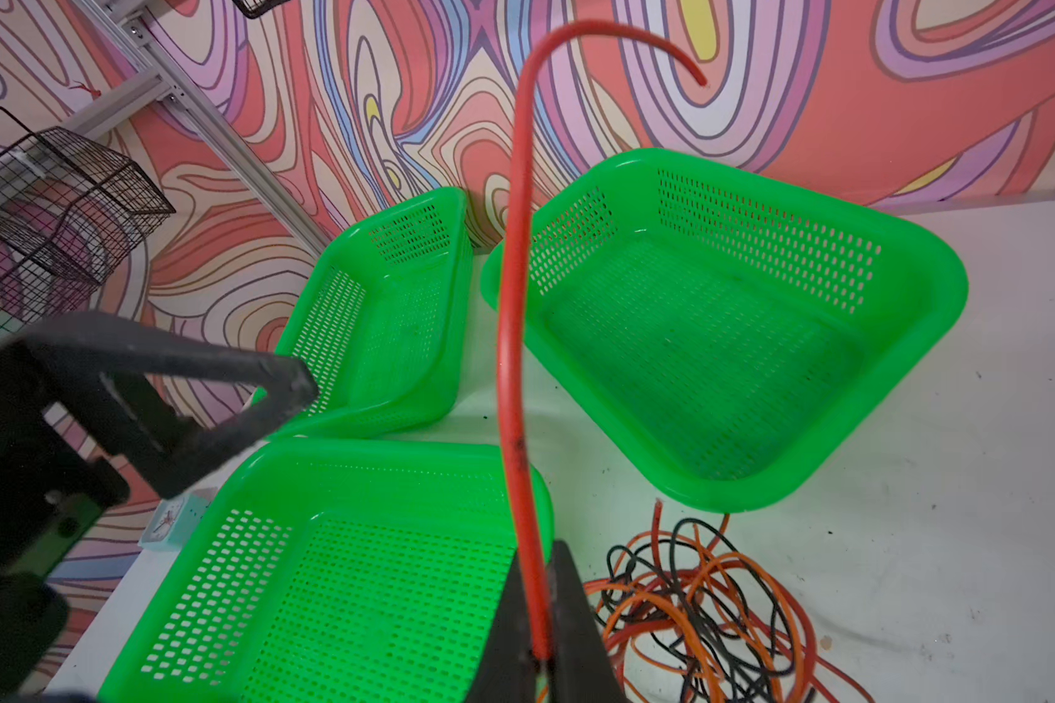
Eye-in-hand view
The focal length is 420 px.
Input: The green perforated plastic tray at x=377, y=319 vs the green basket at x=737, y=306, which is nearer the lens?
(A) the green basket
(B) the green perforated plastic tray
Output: A
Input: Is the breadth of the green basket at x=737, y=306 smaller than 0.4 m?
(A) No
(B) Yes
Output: B
